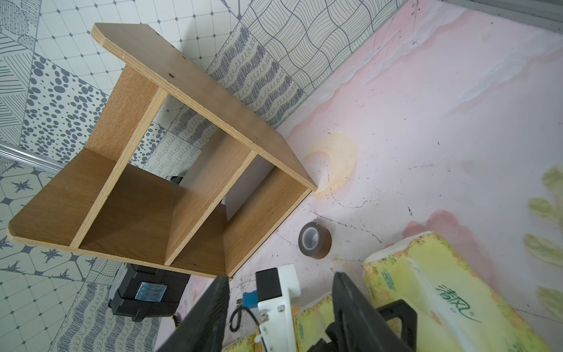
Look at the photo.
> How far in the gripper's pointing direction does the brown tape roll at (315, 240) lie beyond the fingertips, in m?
around 0.198 m
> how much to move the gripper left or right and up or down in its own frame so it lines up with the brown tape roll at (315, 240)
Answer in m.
0.063 m to the right, 0.166 m down
